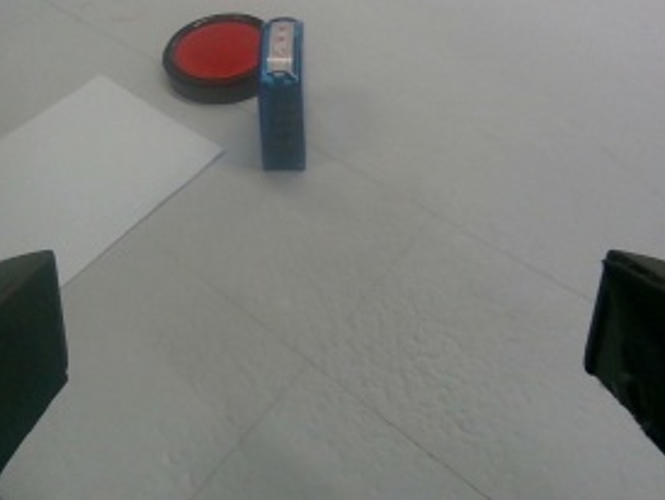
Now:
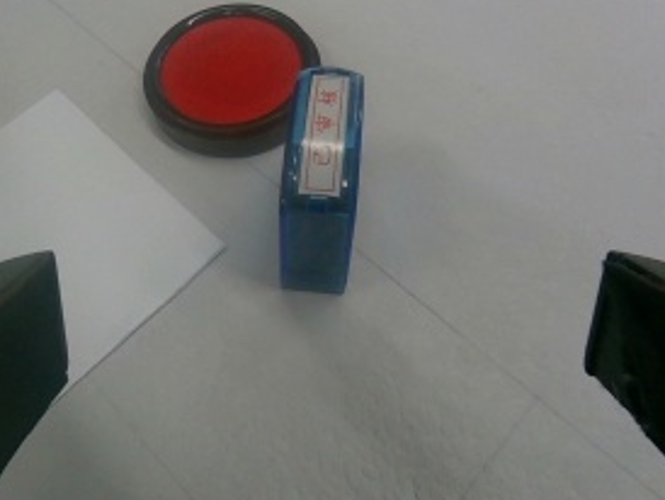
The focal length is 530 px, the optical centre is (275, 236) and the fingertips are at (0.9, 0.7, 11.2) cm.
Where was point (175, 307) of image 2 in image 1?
[192, 186]
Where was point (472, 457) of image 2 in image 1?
[392, 248]
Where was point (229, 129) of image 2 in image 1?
[223, 81]
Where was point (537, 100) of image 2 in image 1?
[430, 60]
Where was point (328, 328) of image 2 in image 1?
[295, 189]
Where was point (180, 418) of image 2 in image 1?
[200, 244]
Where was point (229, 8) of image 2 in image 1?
[220, 14]
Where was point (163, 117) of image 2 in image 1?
[177, 79]
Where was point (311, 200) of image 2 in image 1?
[275, 77]
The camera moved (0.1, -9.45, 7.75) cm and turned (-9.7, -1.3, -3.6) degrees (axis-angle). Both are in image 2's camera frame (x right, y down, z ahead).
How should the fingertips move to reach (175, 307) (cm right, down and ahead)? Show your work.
Same point in image 1: (192, 186)
Lens distortion: small
Without the rotation = (192, 186) rotated by (9.7, 1.3, 3.6) degrees = (208, 89)
Shift in y = 89 - 307 = -218 px
Pixels from centre = 89 - 236 = -147 px
Depth = (focal length * move down - pixels from centre * move ahead) / shift = (530 * (-9.45) - (-147) * 7.75) / (-218) = (-5008.5 - (-1139.25)) / (-218) = -3869.25 / (-218) = 17.7 cm
Right of the camera = (x - centre x) * depth / focal length = (175 - 275) * 17.7 / 530 = -3.3 cm
Down from the camera = (y - centre y) * depth / focal length = (307 - 236) * 17.7 / 530 = 2.4 cm
Offset = (right, down, depth) - fingertips = (-3.3, 2.4, 17.7) - (0.9, 0.7, 11.2) = (-4.2, 1.7, 6.5) cm
Between the fingers? no
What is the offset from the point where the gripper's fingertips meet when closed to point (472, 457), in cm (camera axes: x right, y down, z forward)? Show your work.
Same point in image 1: (392, 248)
Lens distortion: small
Without the rotation = (392, 248) rotated by (9.7, 1.3, 3.6) degrees = (408, 165)
Shift in y = 165 - 457 = -292 px
Pixels from centre = 165 - 236 = -71 px
Depth = (focal length * move down - pixels from centre * move ahead) / shift = (530 * (-9.45) - (-71) * 7.75) / (-292) = (-5008.5 - (-550.25)) / (-292) = -4458.25 / (-292) = 15.3 cm
Right of the camera = (x - centre x) * depth / focal length = (472 - 275) * 15.3 / 530 = 5.7 cm
Down from the camera = (y - centre y) * depth / focal length = (457 - 236) * 15.3 / 530 = 6.4 cm
Offset = (right, down, depth) - fingertips = (5.7, 6.4, 15.3) - (0.9, 0.7, 11.2) = (4.8, 5.7, 4.1) cm
Between the fingers? no
